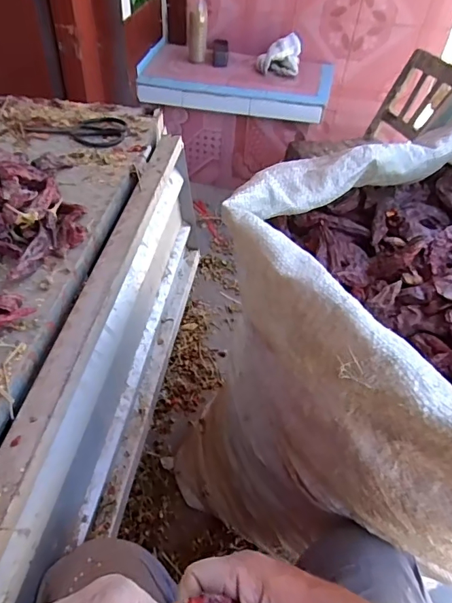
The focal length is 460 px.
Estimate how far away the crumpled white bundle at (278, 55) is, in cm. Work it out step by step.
Opposite edges: (255, 62), (299, 62)
Real size ≈ 13.9 cm
Size in pixels = 299 - 255 = 44 px
Depth = focal length * real size / size in pixels = 460 * 13.9 / 44 = 145.3 cm
